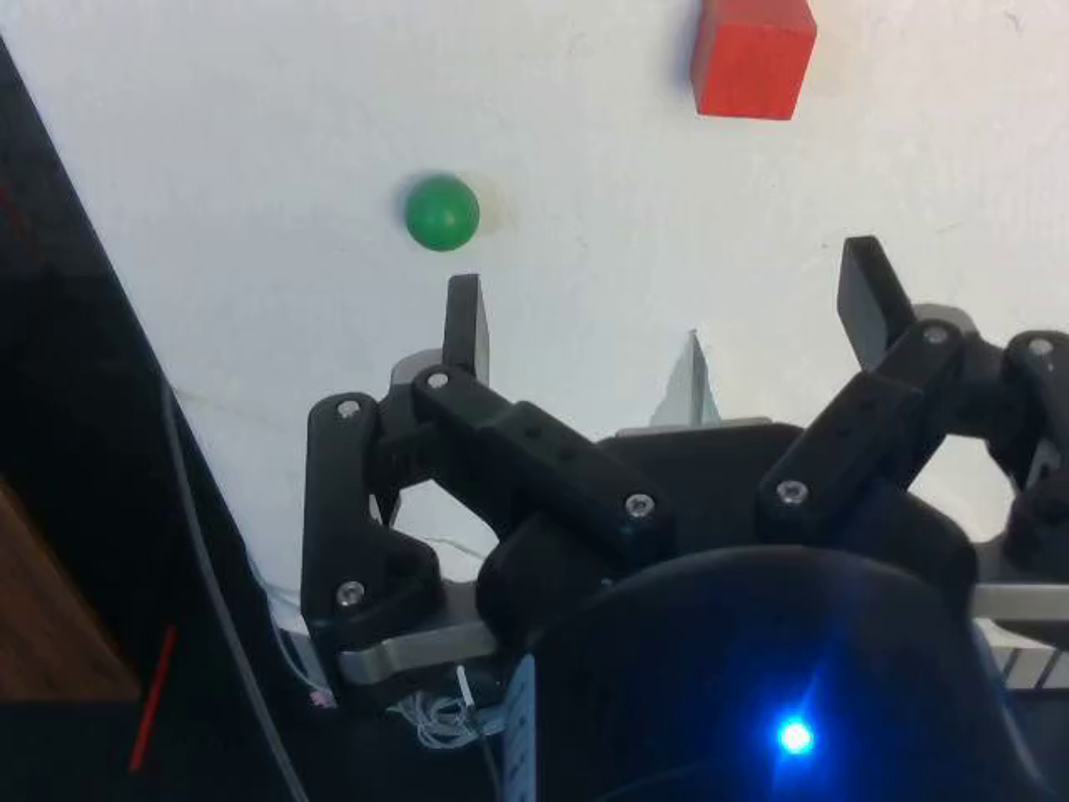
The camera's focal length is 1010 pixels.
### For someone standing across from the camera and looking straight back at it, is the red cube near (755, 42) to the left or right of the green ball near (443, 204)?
Left.

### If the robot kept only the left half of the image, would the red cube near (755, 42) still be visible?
No.

